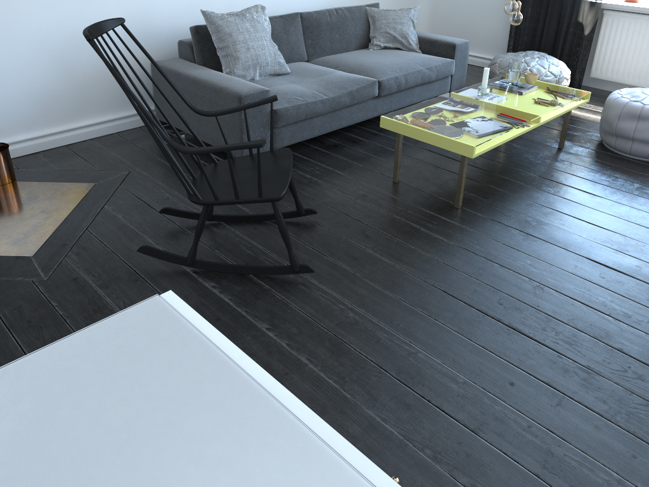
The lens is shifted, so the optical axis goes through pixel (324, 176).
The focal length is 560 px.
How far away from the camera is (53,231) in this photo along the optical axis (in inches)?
106

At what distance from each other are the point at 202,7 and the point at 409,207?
2.23m

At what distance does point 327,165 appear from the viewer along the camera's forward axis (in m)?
3.46

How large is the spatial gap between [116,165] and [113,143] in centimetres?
38

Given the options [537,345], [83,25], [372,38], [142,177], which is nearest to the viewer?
[537,345]

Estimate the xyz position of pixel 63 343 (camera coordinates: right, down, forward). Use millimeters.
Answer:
(-4483, 2852, 9569)

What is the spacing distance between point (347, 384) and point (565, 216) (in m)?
1.67

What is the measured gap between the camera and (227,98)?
3225 millimetres

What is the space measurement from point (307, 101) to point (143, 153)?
1100 mm

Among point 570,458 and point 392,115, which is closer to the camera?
point 570,458

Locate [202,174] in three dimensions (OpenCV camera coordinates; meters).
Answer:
(-0.56, -0.01, 2.54)

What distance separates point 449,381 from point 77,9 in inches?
120

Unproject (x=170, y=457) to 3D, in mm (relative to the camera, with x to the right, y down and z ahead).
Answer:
(-2451, 4454, 8864)

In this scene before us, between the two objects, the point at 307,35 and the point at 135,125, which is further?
the point at 307,35

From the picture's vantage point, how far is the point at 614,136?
3719 millimetres

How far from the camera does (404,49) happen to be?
15.5 feet

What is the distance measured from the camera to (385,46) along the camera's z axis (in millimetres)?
4743

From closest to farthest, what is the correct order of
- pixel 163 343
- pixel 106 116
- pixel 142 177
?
pixel 142 177 < pixel 106 116 < pixel 163 343

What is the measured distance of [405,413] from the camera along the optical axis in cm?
175

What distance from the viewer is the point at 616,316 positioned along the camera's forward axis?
2.20 metres

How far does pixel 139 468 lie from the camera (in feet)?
28.7

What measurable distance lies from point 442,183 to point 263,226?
112 cm

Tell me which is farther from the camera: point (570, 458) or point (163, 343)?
point (163, 343)
